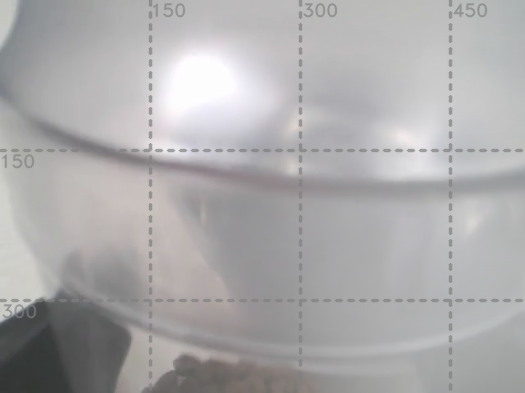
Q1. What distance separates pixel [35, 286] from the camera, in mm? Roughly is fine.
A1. Roughly 202 millimeters

